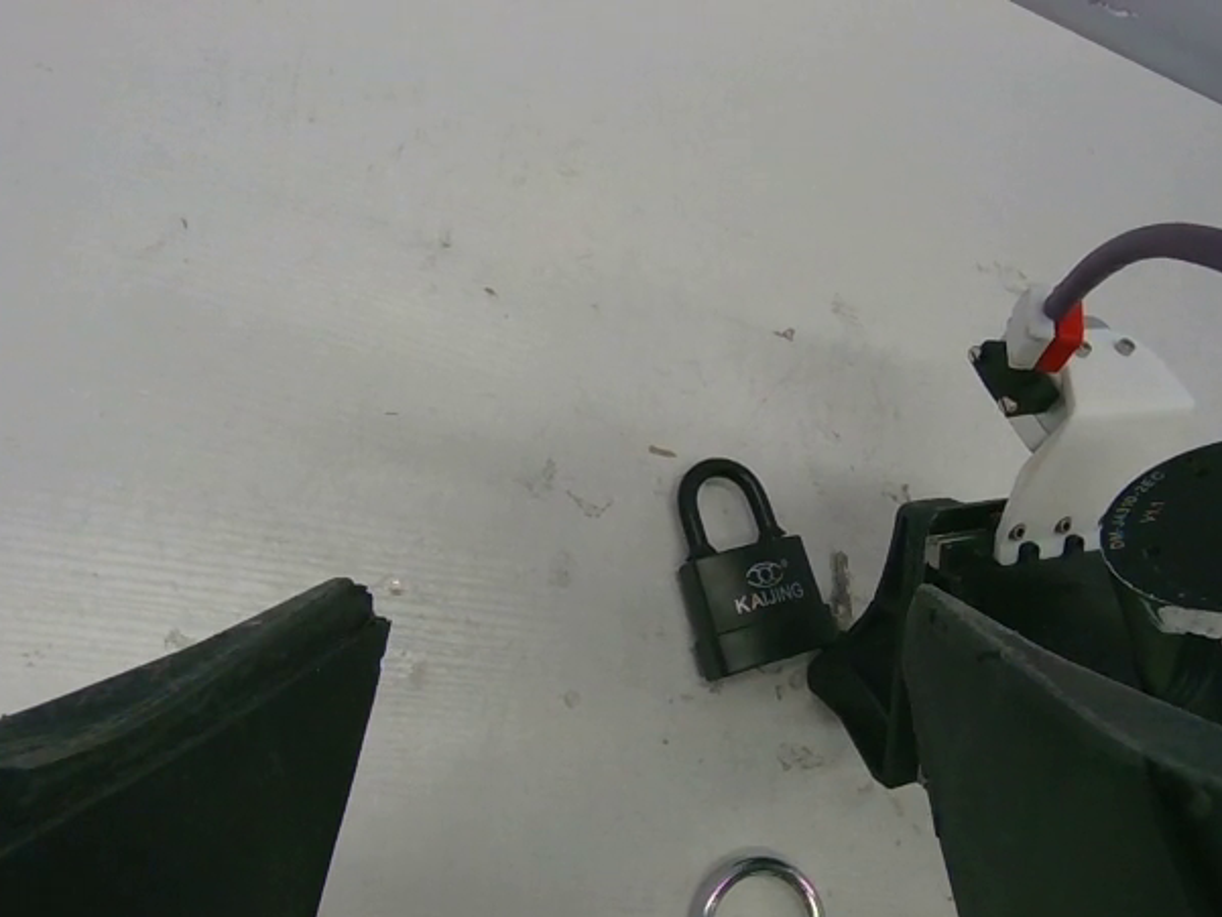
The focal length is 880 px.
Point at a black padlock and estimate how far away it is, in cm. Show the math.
Pixel: (755, 608)
Edge pixels: (709, 459), (771, 661)
Span in pixels = sqrt((771 - 709)**2 + (661 - 459)**2) = 211 px
Physical span ~ 8.9 cm
Depth = focal length * physical span / span in pixels = 880 * 8.9 / 211 = 37.1 cm
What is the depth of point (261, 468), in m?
0.314
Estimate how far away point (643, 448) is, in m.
0.375
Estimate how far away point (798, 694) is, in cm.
37.3
